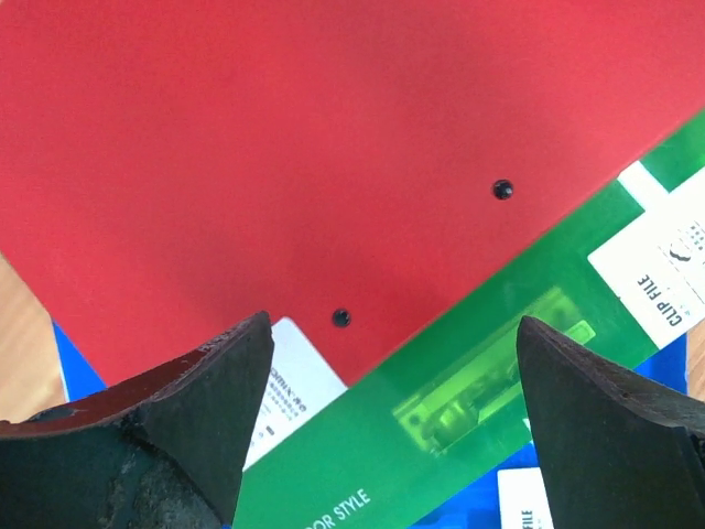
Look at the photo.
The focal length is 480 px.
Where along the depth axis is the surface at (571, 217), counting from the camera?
20.3 cm.
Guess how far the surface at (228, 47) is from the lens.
20.5 cm.
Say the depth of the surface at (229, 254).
21.2 cm.
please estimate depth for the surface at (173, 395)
8.7 cm.
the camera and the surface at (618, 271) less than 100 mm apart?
No.
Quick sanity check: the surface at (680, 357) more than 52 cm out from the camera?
No.
